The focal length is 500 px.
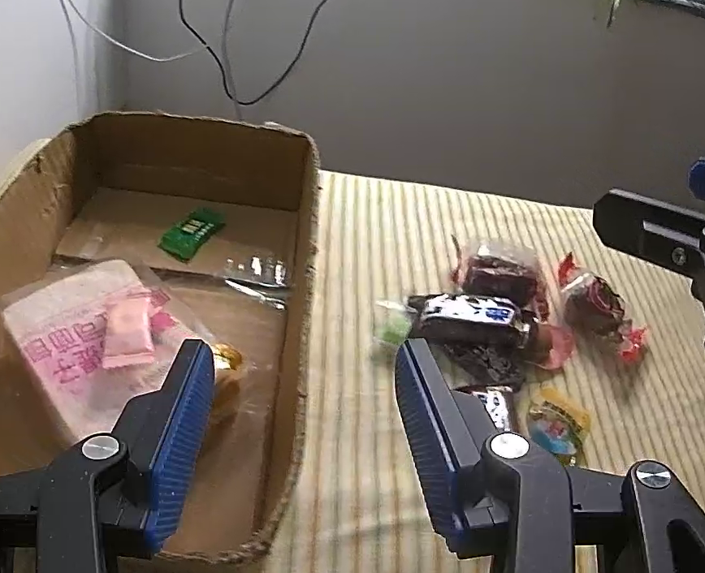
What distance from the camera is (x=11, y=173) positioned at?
337mm

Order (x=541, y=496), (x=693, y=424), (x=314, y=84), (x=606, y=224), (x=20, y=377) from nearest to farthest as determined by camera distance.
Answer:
1. (x=541, y=496)
2. (x=606, y=224)
3. (x=20, y=377)
4. (x=693, y=424)
5. (x=314, y=84)

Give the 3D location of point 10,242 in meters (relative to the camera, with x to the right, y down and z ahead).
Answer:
(-0.190, -0.020, 0.231)

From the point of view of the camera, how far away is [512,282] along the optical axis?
12.11 inches

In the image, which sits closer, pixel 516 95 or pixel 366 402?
pixel 366 402

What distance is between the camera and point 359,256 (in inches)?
13.24

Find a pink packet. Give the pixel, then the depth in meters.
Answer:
[71,334], 0.198 meters

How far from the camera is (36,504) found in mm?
63

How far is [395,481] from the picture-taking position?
0.755 ft

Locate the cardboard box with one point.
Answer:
(307, 253)

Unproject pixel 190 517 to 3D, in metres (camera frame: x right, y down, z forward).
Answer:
(-0.067, 0.103, 0.194)

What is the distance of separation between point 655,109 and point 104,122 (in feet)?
2.712

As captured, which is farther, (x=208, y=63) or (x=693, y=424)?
(x=208, y=63)

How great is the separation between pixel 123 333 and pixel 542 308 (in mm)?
244

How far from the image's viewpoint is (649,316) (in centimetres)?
34.2

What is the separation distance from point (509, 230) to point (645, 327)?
0.442 ft

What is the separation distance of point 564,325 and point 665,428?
105 millimetres

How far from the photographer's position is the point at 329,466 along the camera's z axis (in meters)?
0.231

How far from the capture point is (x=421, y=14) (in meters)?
0.599
